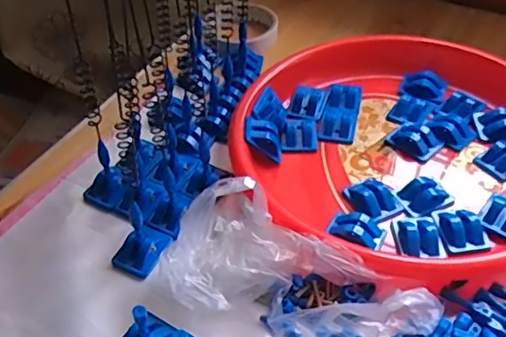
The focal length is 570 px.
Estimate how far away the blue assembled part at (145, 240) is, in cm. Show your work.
Edges: (141, 209), (112, 266)
True span ~ 5.0 cm
Apparent span = sqrt((141 - 112)**2 + (266 - 209)**2) = 64 px
Depth = focal length * true span / apparent span = 570 * 5.0 / 64 = 44.5 cm
